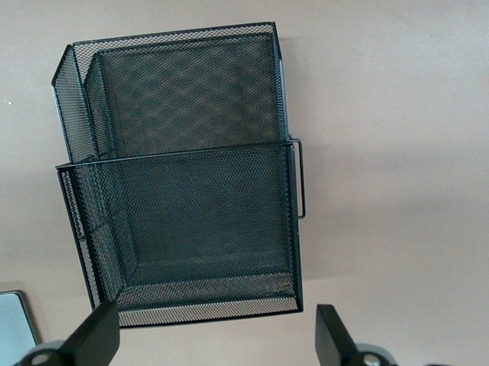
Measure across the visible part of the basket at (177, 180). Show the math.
True size ≈ 35.1 cm
Opposite edges: (166, 32), (196, 321)
Apparent size = √((196 - 166)² + (321 - 32)²) = 291 px
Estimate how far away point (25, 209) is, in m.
0.520
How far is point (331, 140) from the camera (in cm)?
49.3
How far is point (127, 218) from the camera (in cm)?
51.4
